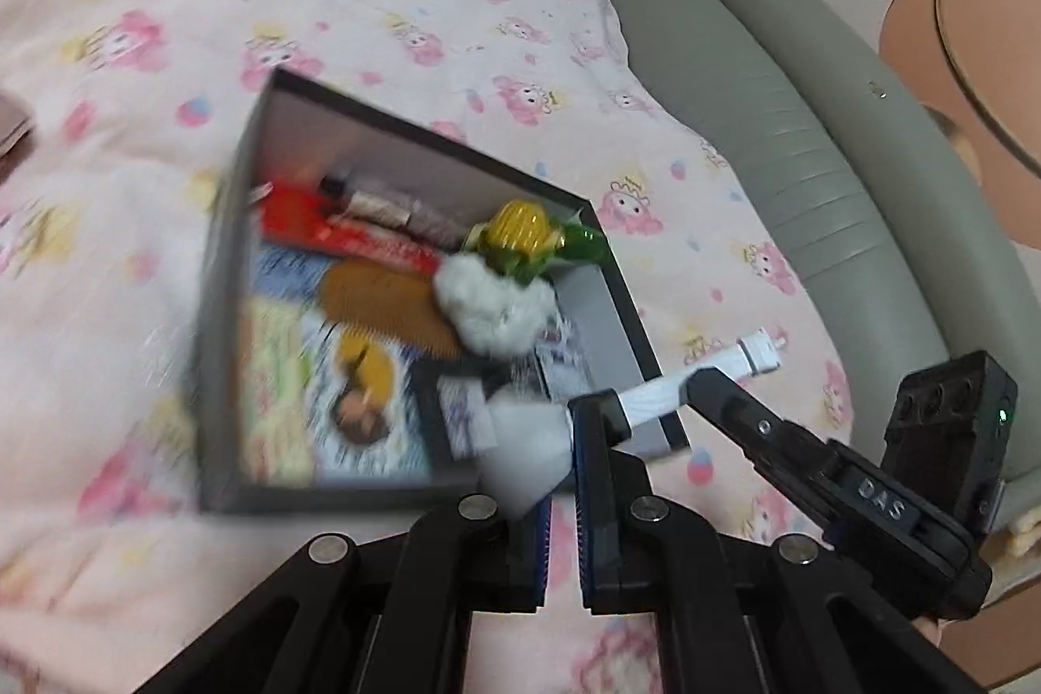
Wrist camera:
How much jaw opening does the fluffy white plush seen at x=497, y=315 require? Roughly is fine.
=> 5 cm
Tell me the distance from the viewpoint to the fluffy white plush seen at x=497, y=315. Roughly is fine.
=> 30 cm
